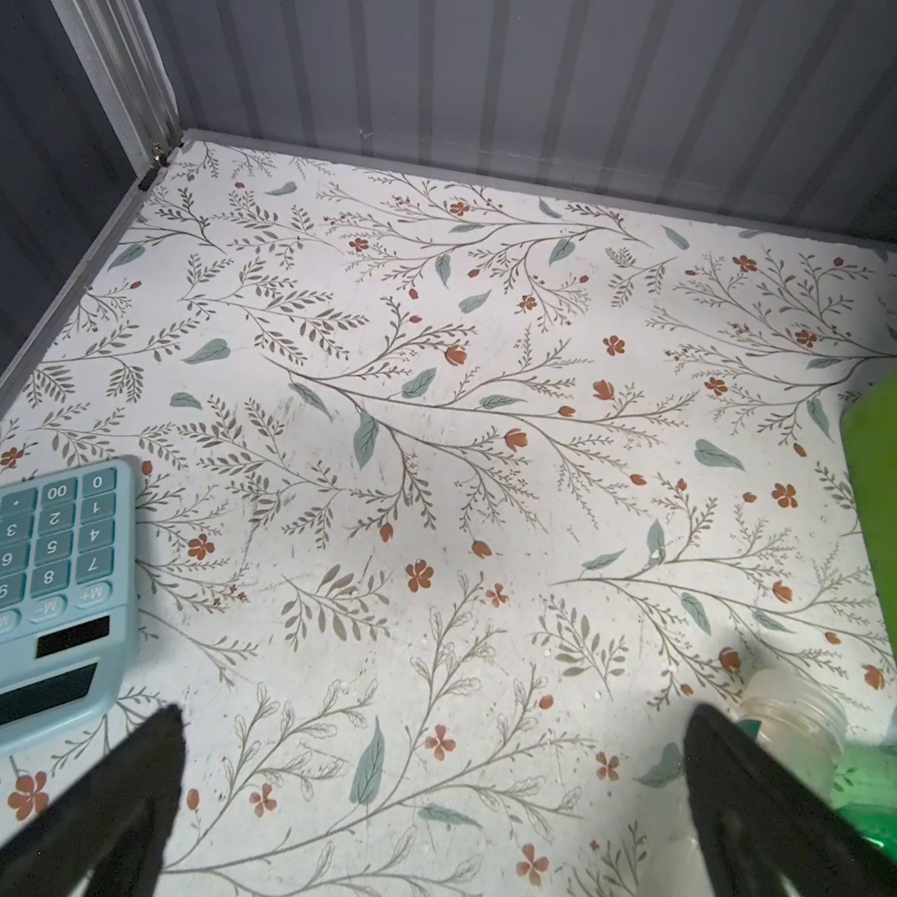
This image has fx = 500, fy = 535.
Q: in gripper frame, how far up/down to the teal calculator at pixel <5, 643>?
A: Down: 10.1 centimetres
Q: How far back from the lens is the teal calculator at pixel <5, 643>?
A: 24.5 centimetres
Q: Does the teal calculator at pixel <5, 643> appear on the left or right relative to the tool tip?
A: Left
